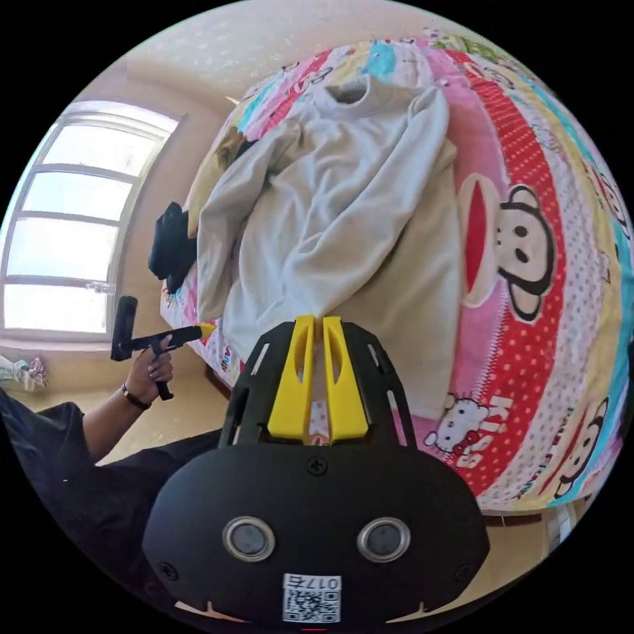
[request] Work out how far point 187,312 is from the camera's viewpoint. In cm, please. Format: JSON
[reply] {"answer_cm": 58.0}
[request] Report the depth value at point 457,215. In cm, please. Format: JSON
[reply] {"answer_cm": 18.4}
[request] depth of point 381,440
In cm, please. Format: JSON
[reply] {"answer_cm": 5.7}
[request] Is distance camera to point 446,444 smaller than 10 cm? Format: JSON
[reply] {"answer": false}
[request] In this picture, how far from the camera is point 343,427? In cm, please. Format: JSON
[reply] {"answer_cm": 6.2}
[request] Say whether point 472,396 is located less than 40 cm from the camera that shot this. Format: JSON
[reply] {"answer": true}
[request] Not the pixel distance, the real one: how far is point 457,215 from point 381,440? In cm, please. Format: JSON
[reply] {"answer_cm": 28.6}
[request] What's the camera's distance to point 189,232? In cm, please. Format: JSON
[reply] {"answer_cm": 46.4}
